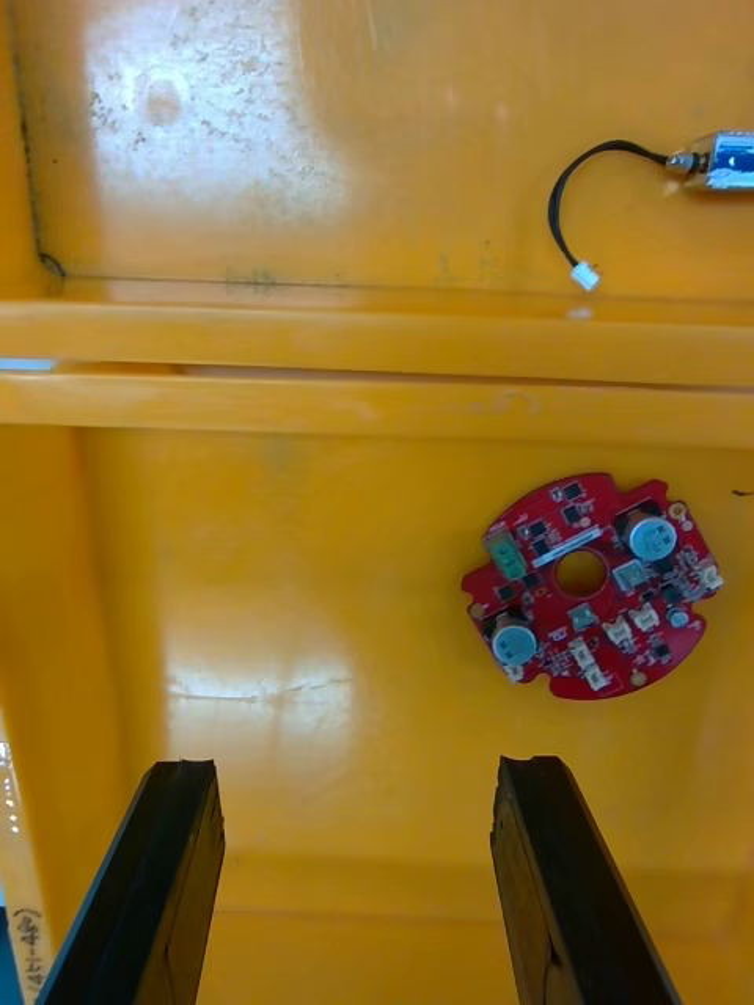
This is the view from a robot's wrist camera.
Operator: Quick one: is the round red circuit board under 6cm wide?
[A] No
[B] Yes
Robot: [A] No
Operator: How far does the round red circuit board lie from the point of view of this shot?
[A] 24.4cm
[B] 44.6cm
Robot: [A] 24.4cm
